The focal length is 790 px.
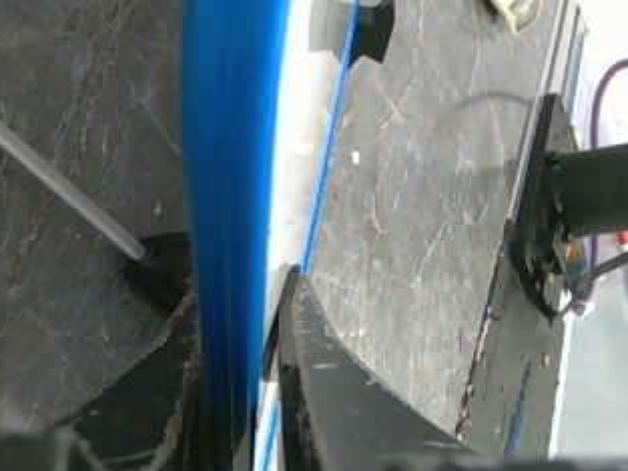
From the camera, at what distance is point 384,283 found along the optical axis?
1.198 feet

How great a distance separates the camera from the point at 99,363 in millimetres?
216

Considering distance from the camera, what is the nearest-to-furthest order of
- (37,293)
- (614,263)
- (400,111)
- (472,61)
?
(37,293) < (400,111) < (472,61) < (614,263)

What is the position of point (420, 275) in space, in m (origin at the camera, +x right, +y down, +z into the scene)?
(0.053, 0.020, 0.401)

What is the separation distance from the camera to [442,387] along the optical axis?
0.404m

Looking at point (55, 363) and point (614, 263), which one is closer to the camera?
point (55, 363)

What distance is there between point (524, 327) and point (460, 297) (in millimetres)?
97

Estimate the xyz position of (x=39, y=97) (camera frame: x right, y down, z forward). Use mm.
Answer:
(-75, -38, 208)

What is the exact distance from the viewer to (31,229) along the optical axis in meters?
0.201

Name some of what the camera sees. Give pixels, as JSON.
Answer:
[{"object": "wire stand", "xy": [17, 143]}]

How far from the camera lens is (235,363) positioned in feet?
0.303

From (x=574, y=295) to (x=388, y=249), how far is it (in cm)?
28.1

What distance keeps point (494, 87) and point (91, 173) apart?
382mm

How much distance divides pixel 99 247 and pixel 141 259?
14 millimetres

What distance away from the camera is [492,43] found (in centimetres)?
55.2

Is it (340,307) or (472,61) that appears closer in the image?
(340,307)

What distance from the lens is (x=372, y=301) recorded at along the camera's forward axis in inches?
13.91

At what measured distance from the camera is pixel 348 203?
34.7 centimetres
